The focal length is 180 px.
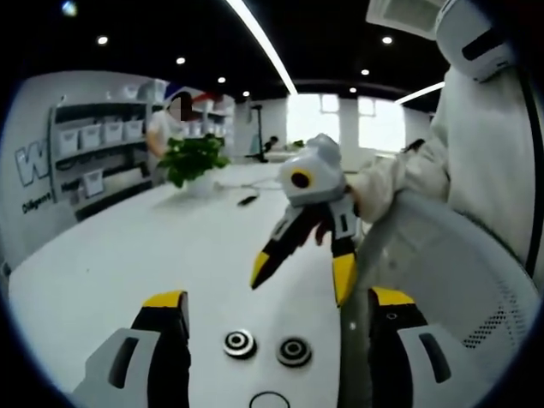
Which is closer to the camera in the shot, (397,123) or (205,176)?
(205,176)

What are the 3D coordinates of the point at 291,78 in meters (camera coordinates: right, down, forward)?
(0.455, -3.018, 3.620)

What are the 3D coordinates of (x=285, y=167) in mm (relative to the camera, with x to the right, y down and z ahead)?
(17, -44, 219)

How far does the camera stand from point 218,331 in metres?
0.206

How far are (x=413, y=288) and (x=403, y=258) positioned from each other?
49 mm

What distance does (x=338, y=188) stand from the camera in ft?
0.685

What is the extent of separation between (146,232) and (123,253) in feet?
0.420

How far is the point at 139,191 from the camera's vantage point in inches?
80.58

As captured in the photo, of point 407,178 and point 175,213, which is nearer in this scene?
point 407,178

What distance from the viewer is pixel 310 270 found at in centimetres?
33.3

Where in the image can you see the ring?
[269, 400]

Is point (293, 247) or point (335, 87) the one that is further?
point (335, 87)

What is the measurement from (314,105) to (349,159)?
69.35 inches

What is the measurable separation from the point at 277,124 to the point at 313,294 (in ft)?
15.834

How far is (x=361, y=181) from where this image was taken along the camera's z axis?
0.265m

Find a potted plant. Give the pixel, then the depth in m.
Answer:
(196, 161), 0.742 m

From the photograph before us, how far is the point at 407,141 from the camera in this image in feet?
12.784

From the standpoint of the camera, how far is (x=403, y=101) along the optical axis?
3.490 metres

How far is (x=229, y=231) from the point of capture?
502mm
